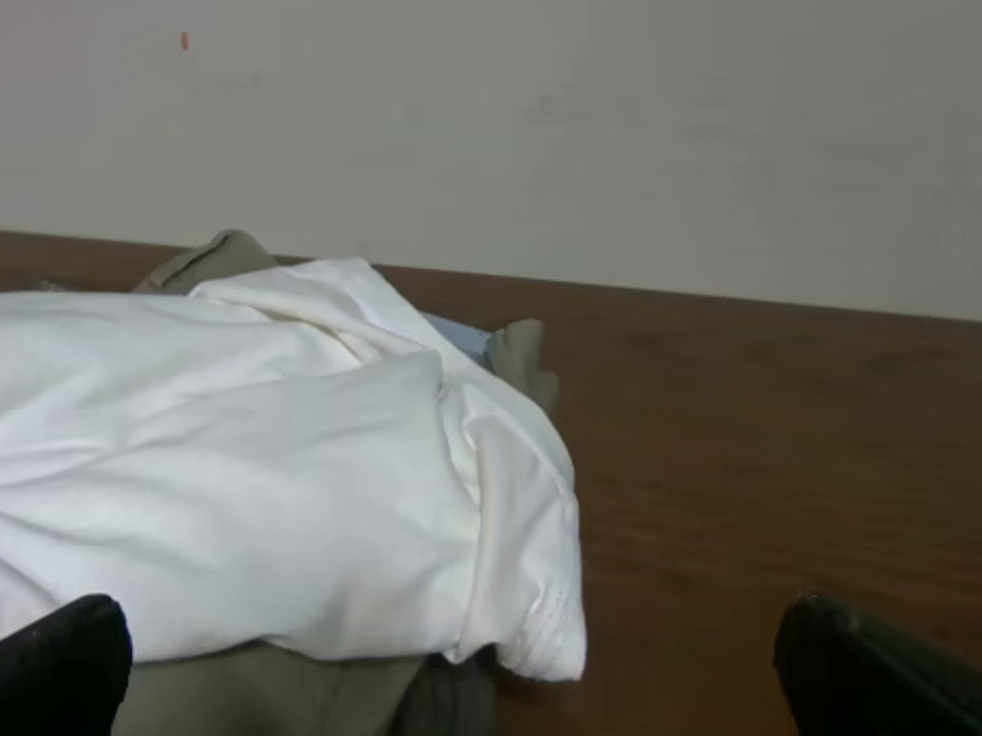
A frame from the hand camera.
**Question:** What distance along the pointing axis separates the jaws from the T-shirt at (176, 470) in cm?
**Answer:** about 10.6 cm

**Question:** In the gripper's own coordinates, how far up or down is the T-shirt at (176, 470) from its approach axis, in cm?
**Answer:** down: 4.3 cm

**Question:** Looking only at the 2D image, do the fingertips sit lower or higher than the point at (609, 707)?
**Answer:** higher

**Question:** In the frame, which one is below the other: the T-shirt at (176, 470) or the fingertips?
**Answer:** the fingertips

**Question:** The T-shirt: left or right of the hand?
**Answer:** left

